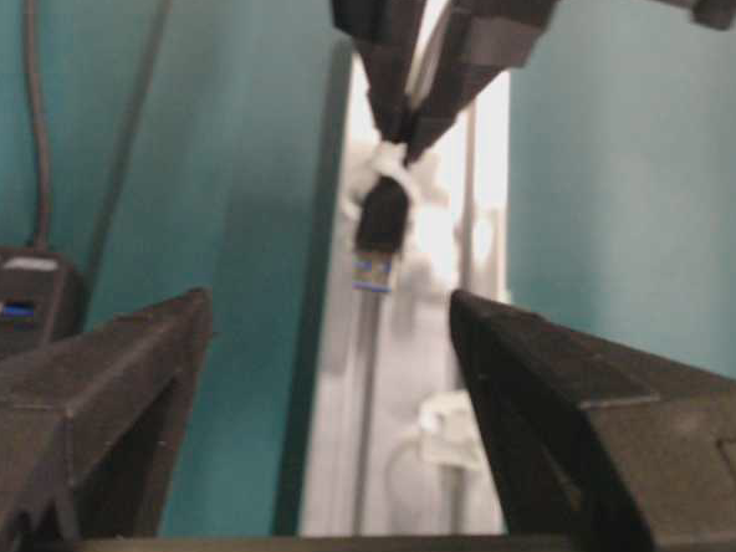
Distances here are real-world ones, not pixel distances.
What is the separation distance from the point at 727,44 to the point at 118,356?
32.6 cm

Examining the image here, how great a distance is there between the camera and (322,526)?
0.24 meters

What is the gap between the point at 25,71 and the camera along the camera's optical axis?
31.8 centimetres

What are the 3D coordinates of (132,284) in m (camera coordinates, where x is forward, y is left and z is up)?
(0.289, 0.086, -0.003)

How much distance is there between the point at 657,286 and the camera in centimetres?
29.8

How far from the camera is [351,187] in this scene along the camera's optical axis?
0.27 m

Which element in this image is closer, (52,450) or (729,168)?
(52,450)

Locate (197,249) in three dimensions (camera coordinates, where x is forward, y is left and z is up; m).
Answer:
(0.296, 0.064, 0.010)

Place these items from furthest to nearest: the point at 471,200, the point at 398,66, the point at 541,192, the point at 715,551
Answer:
the point at 541,192, the point at 471,200, the point at 398,66, the point at 715,551

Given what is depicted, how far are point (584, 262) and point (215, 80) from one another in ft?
0.54

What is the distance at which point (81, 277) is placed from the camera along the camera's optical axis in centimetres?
28.8

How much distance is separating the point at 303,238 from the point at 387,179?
0.238 ft

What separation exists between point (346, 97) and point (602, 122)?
0.11m

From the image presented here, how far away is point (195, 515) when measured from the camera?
0.26m

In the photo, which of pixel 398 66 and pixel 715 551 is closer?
pixel 715 551

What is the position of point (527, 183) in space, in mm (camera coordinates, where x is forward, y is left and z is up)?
(313, -63, 37)

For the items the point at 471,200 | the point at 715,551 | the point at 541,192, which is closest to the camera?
the point at 715,551

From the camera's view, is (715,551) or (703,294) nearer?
(715,551)

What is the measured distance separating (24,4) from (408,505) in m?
0.27

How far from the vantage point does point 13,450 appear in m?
0.08

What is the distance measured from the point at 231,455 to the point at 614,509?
20.7 centimetres

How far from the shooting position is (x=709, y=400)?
0.279 ft

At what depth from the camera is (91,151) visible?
311 mm
